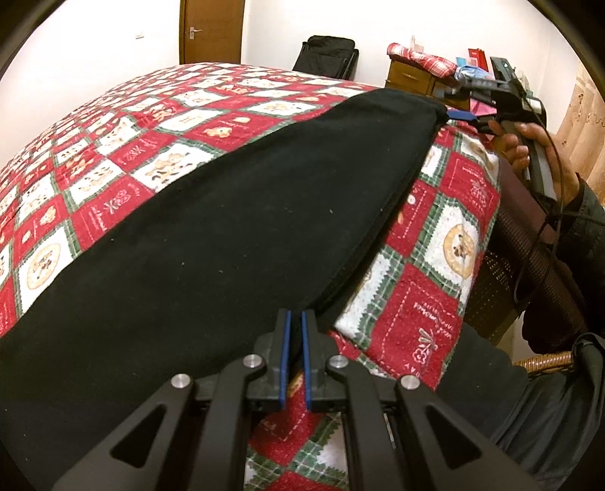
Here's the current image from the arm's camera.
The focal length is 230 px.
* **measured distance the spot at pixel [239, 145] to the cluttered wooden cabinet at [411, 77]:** 156.2 cm.
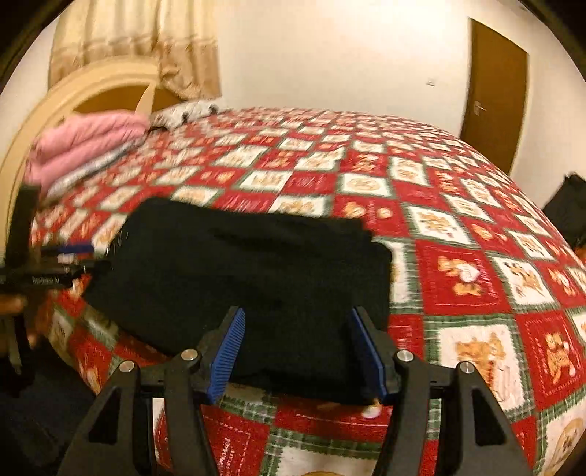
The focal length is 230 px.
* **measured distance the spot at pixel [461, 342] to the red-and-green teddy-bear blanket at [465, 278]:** 7.4 cm.
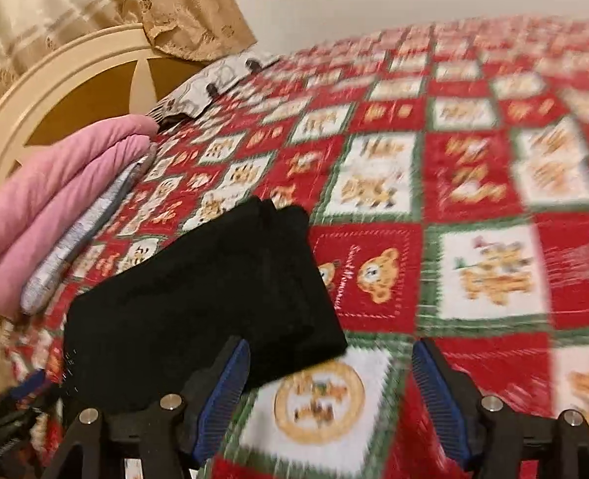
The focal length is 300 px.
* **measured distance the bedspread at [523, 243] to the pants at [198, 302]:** 23.2 cm.
